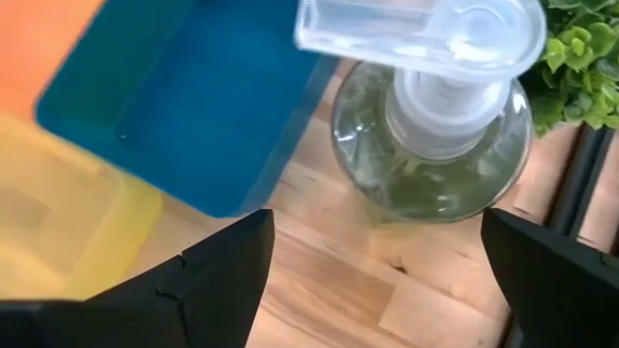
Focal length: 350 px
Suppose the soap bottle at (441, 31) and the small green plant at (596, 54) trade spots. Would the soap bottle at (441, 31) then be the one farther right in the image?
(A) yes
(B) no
(A) yes
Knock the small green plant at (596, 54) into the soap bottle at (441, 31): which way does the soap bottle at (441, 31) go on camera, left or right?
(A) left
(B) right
(A) left
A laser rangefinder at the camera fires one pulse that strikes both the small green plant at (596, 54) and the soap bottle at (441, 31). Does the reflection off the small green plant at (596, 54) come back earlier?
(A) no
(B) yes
(A) no
